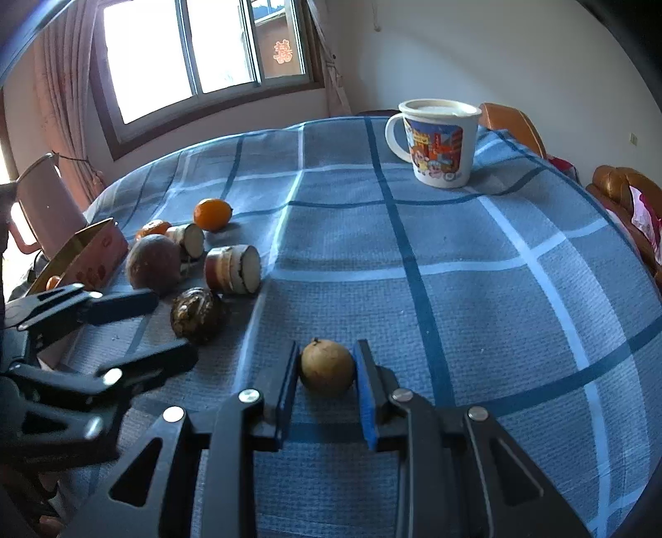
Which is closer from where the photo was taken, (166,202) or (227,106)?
(166,202)

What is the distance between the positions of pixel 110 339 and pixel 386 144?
1.312 feet

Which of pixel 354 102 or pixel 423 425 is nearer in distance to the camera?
pixel 423 425

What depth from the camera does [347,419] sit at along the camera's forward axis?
10.8 cm

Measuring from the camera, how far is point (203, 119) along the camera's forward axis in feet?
3.727

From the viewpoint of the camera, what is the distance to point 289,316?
0.505 feet

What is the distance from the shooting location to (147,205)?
34.6 cm

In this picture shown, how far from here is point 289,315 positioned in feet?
0.508

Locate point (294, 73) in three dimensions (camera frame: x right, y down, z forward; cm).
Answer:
(-25.2, -182.8, 164.0)

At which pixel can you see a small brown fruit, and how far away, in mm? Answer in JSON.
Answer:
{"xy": [327, 366], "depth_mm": 101}

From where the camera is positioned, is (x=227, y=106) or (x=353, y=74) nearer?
(x=227, y=106)

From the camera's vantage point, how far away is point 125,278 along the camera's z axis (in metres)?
0.213

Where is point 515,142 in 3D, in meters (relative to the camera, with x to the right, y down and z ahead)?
(0.271, -0.198, 0.237)

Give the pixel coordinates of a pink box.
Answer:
(89,257)

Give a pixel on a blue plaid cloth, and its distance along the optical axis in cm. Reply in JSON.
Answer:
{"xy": [455, 257], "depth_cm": 17.4}

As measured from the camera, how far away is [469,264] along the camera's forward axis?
0.167 meters

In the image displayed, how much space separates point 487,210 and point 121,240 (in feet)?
1.412

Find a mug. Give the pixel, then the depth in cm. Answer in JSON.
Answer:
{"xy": [439, 143], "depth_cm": 21.9}

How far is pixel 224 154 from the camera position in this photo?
0.355 metres

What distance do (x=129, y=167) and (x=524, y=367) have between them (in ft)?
4.878

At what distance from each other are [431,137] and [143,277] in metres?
0.299
